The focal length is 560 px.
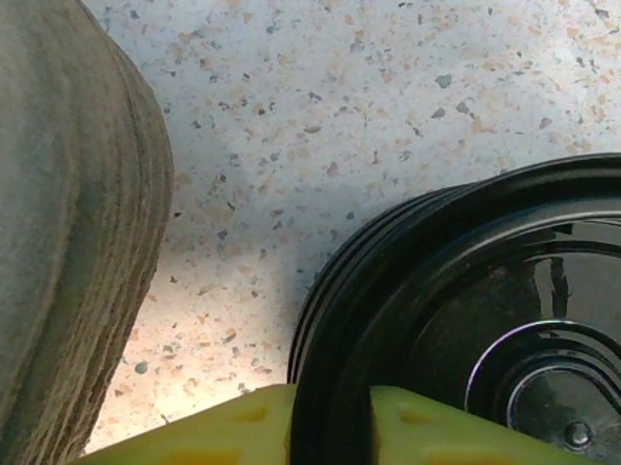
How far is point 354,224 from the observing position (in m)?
0.147

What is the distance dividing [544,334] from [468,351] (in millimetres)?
13

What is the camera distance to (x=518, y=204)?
76 millimetres

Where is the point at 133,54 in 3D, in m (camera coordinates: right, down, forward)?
(-0.047, -0.047, 0.146)

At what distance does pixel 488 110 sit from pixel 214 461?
0.376 ft

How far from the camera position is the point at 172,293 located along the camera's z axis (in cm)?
14.7

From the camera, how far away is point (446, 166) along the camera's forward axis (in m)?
0.147

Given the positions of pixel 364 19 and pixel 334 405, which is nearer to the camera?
pixel 334 405

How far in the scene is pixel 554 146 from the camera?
0.147 m

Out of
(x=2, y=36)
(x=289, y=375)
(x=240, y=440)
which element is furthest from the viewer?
(x=289, y=375)

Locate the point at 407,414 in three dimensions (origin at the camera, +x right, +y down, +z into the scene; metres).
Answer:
(0.014, 0.026, 0.079)

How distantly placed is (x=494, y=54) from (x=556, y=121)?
0.081ft

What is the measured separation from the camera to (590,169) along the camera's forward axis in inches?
2.89

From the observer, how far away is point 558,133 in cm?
14.7

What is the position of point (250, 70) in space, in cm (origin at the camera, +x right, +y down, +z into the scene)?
(-1.6, -4.3, 14.6)

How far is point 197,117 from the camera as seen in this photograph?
14.6 cm

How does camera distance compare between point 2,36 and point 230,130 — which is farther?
point 230,130

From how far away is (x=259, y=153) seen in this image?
14.7 cm

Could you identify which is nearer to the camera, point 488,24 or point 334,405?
point 334,405

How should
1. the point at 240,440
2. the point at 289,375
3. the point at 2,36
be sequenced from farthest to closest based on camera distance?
the point at 289,375
the point at 240,440
the point at 2,36

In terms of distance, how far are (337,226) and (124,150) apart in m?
0.082

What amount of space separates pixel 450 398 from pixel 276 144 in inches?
3.12

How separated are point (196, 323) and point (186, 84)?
0.206 feet
